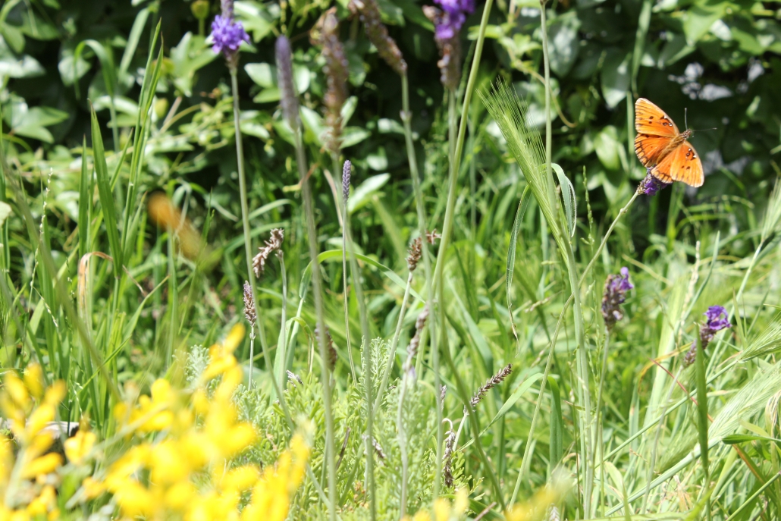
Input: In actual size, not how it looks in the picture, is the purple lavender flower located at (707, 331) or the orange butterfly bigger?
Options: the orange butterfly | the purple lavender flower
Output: the orange butterfly
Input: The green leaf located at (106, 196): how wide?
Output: 10 millimeters.
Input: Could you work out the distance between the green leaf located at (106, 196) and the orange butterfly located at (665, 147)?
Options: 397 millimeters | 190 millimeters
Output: 397 millimeters
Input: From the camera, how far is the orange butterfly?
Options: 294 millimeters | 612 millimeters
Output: 612 millimeters
